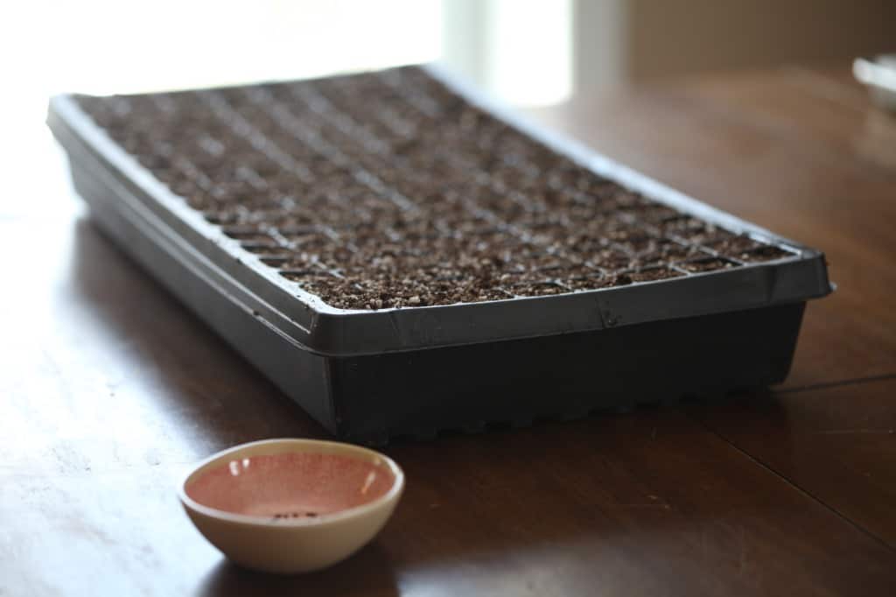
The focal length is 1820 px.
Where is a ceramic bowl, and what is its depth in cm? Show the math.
Pixel: (292, 502)
Edge pixels: (185, 508), (400, 495)
Size in the image = sqrt((400 - 185)**2 + (508 - 495)**2) = 215 px
Physical size ~ 10.3 cm
Distance from the camera = focal length * physical size / size in the image = 1820 * 10.3 / 215 = 87.2 cm
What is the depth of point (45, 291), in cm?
125.7
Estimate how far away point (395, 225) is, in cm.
120.8
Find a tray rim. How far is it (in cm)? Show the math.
Pixel: (456, 318)
Edge pixels: (64, 145), (822, 296)
Size in the image = sqrt((822 - 64)**2 + (296 - 145)**2) = 773 px
Physical size ~ 42.2 cm
Distance from the camera = focal length * physical size / size in the image = 1820 * 42.2 / 773 = 99.4 cm
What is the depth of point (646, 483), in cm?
94.0
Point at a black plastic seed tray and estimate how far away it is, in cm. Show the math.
Pixel: (430, 250)
Edge pixels: (75, 170), (795, 336)
Size in the image = sqrt((795 - 75)**2 + (336 - 170)**2) = 739 px
Physical size ~ 45.2 cm
Distance from the camera = focal length * physical size / size in the image = 1820 * 45.2 / 739 = 111.3 cm
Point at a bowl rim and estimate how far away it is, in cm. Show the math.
Pixel: (303, 520)
Edge pixels: (178, 489), (403, 481)
Size in the image = sqrt((403 - 178)**2 + (489 - 481)**2) = 225 px
Physical size ~ 10.3 cm
Distance from the camera = focal length * physical size / size in the image = 1820 * 10.3 / 225 = 83.3 cm
